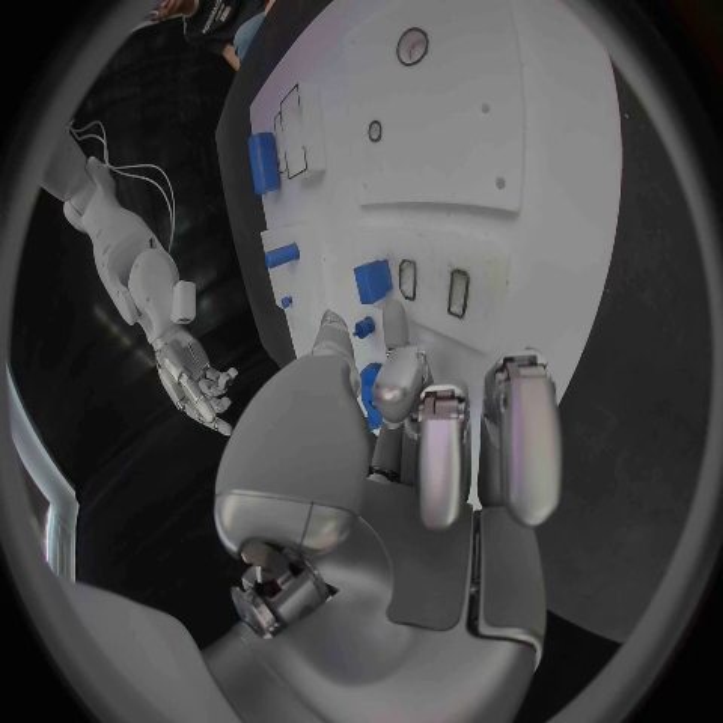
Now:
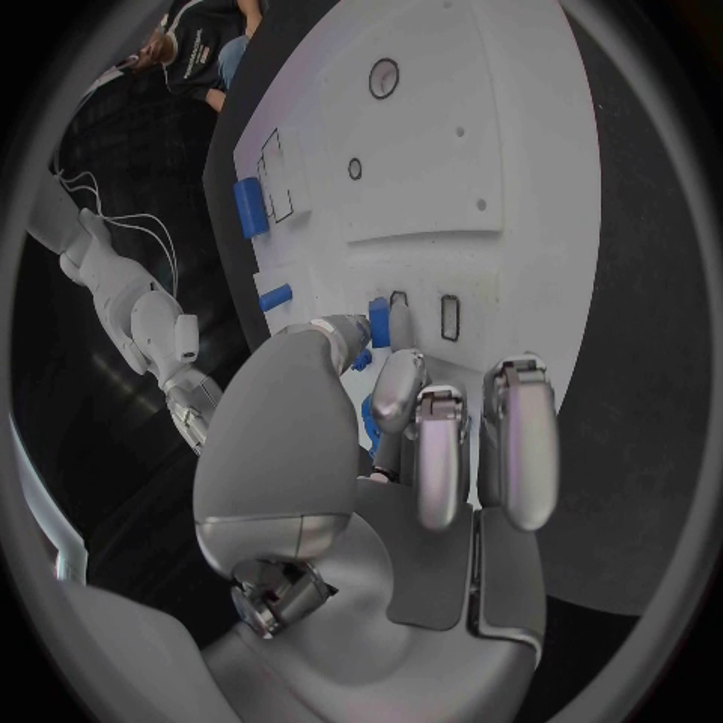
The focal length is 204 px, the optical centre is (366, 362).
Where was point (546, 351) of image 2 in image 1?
[551, 343]
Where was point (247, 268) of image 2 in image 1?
[255, 227]
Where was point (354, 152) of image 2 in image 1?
[376, 114]
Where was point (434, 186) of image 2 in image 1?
[454, 157]
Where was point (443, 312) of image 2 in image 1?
[452, 287]
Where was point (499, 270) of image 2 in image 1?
[512, 252]
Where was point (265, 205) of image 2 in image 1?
[279, 161]
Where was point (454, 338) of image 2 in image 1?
[460, 314]
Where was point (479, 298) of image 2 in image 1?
[490, 277]
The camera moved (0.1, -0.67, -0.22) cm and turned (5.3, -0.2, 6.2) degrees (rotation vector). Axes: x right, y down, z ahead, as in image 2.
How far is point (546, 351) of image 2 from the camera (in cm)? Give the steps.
In image 1: (551, 343)
Lens distortion: too large to triangulate
Depth by eye ≈ 8.7 cm
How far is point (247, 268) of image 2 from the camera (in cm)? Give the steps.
In image 1: (255, 227)
Lens distortion: too large to triangulate
Depth by eye ≈ 35.6 cm
